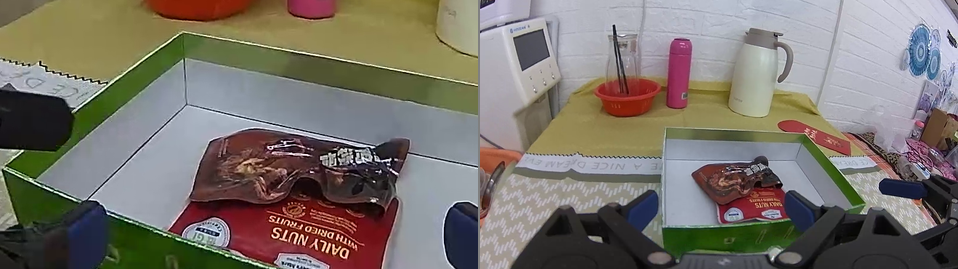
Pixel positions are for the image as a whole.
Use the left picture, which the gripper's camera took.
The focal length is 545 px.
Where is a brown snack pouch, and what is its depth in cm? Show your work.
Pixel: (297, 168)
Opposite edges: (198, 165), (401, 172)
Apparent size = √((401 - 198)² + (172 - 165)²) = 203 px
True size ≈ 14.0 cm
Depth = focal length · true size / apparent size = 545 · 14.0 / 203 = 37.6 cm
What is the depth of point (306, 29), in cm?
65.2
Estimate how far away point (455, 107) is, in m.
0.380
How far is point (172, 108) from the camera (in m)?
0.446
